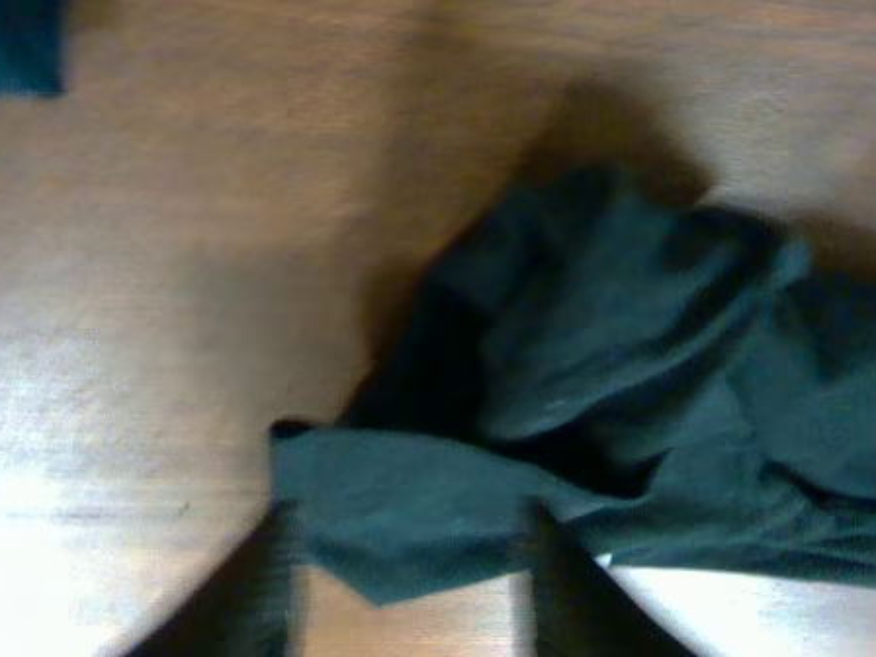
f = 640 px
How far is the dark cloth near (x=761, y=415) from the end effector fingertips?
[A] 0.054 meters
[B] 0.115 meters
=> [B]
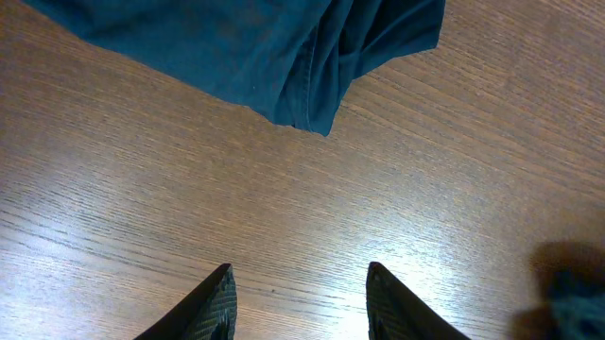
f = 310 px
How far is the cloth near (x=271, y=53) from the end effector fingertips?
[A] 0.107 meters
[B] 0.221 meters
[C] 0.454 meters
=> [A]
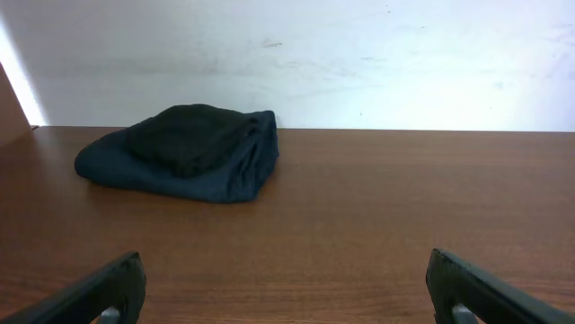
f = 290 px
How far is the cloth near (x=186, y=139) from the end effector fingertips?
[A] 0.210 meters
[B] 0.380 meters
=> [B]
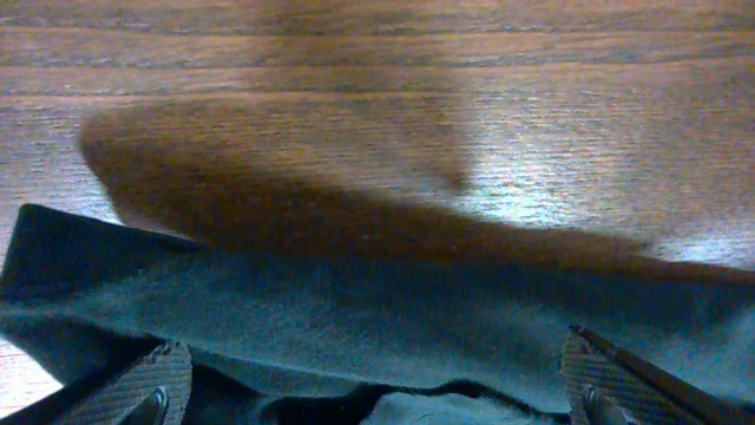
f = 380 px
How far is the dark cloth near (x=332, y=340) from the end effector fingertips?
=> 0.015 meters
